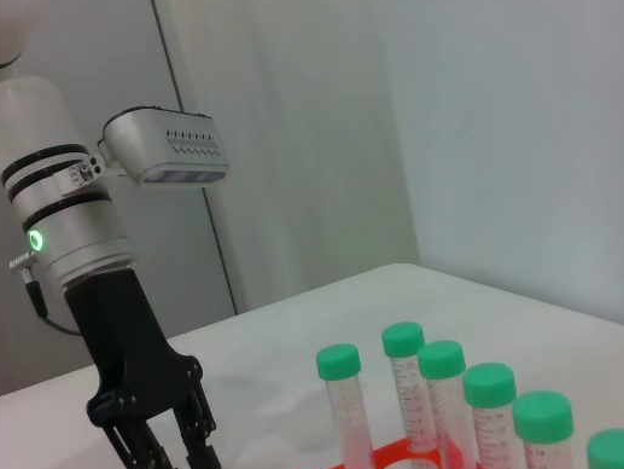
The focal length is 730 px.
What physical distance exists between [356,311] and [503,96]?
27.1 cm

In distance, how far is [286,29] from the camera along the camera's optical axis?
1425 mm

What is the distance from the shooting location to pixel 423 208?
88.0 cm

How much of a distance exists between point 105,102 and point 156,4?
1.034ft

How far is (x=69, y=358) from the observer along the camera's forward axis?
2200mm

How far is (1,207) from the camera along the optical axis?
206.8 cm

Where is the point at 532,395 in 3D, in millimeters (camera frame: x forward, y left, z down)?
(276, -84, 62)

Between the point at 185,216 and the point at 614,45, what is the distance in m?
1.80

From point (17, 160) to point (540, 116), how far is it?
434 millimetres

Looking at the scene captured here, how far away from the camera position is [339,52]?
1.26m

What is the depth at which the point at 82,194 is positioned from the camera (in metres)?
0.46

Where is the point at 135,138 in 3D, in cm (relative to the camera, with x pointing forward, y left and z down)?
(43.7, 10.3, -5.6)

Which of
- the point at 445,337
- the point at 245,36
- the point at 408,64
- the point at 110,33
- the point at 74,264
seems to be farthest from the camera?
the point at 110,33

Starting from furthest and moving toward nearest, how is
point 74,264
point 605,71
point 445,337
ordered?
point 445,337, point 605,71, point 74,264

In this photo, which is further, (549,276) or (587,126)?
(549,276)

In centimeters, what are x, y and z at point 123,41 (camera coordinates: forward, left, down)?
(210.2, 52.6, -53.9)

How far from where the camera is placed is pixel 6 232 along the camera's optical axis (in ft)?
6.84

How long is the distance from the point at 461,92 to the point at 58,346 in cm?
175.6

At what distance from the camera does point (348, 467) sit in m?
0.38

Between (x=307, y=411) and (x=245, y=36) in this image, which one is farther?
(x=245, y=36)

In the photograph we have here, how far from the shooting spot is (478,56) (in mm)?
708

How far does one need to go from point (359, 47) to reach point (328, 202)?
36.4 cm

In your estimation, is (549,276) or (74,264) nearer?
(74,264)
